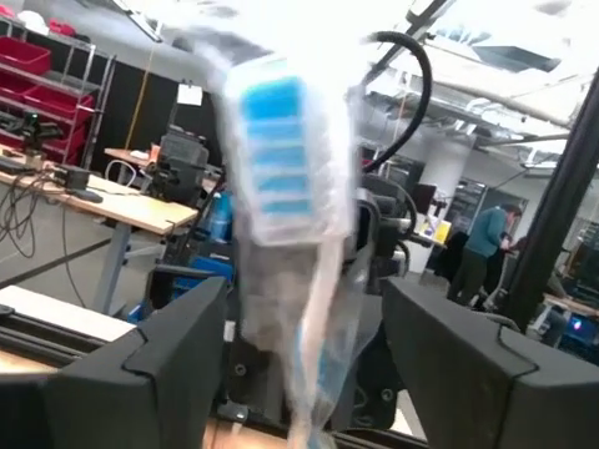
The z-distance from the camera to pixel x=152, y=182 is 2.430 m.
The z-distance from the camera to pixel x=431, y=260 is 4.287 m.
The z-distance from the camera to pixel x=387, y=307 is 0.105 m.
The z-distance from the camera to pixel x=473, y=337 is 0.072 m.
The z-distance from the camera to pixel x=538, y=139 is 4.816 m.
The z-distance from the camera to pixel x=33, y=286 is 2.404 m.
